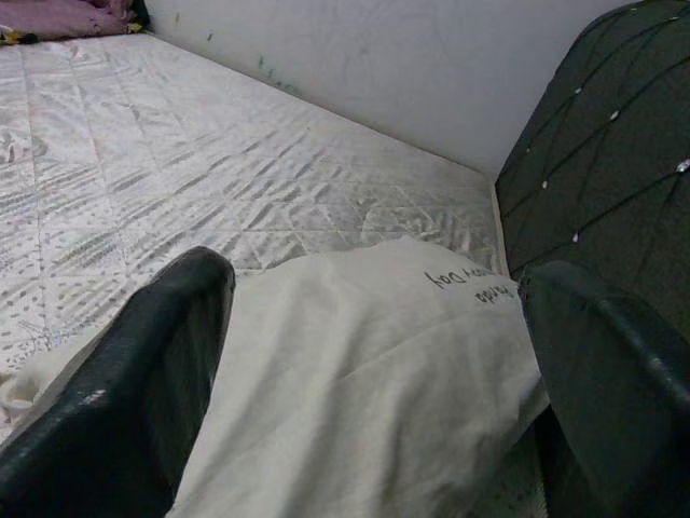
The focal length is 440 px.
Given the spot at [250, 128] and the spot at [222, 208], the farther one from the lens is the spot at [250, 128].
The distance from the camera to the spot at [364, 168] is 115.8 centimeters.
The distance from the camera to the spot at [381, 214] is 98.3 centimeters.
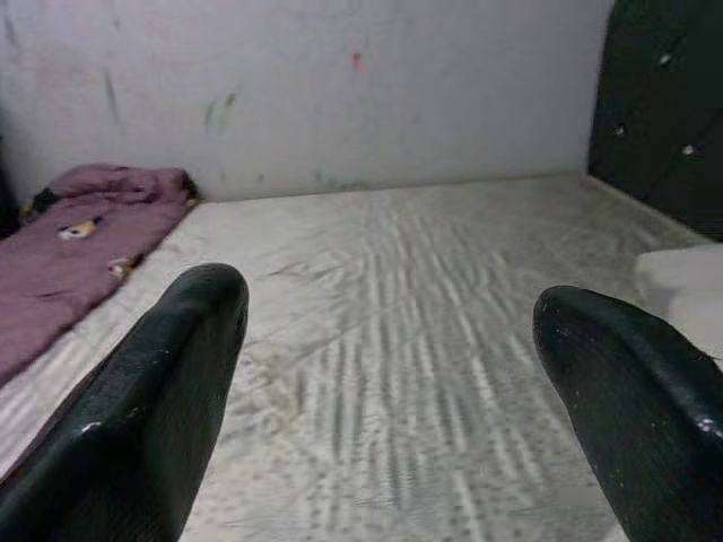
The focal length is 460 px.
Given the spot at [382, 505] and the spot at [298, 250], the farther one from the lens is the spot at [298, 250].
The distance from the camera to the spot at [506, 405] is 60.2 centimeters.
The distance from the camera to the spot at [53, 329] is 83.1 centimeters.
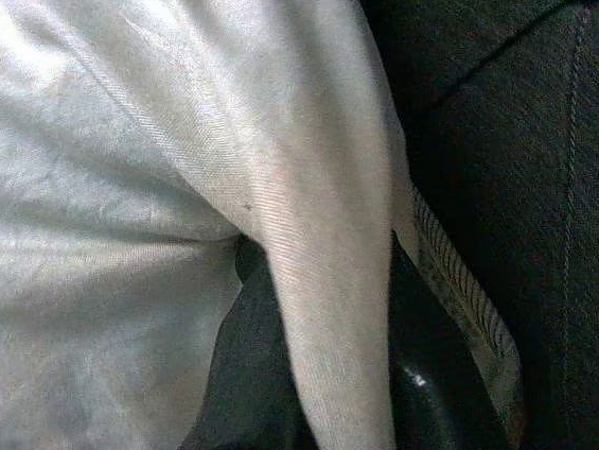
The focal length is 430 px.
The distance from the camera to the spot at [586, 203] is 17.1 centimeters.
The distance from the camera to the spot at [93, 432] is 8.5 centimeters.
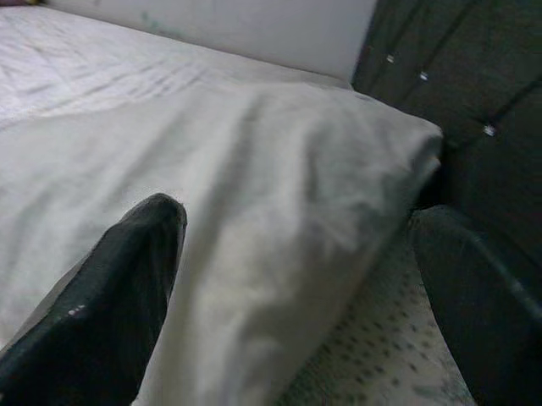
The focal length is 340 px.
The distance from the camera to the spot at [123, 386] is 6.6 centimeters.
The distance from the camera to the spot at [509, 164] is 39.4 centimeters.
